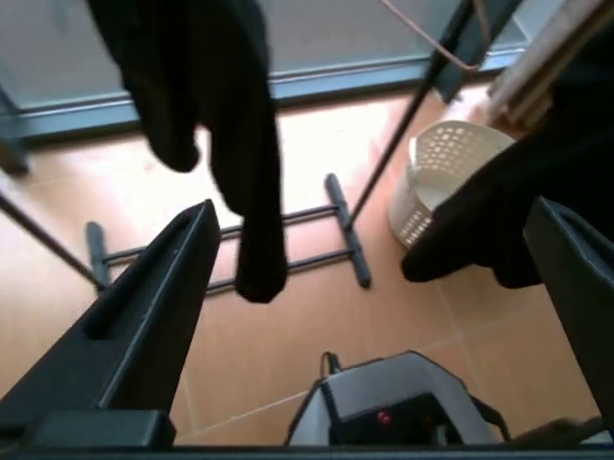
Operator: Estimate the distance from the camera to the spot at pixel (439, 21).
Robot: ~1.56 m
Operator: Based on this photo, what's the distance between the spot at pixel (321, 56) and the spot at pixel (324, 128)?
Robot: ~0.26 m
Operator: What's the z-distance of the spot at pixel (56, 231) from the camera?
Robot: ~1.38 m
Operator: Quick one: the spot at pixel (147, 224) nearer the lens than the spot at pixel (381, 106)? Write 1 for yes and 0 for no.
Robot: 1
Operator: In this picture, how far from the camera is the spot at pixel (324, 128)?
Robot: ~1.65 m
Operator: please estimate depth for the spot at pixel (321, 56)
Robot: ~1.57 m
Operator: How far away from the viewer does the spot at pixel (535, 316) sit?
Robot: ~1.45 m
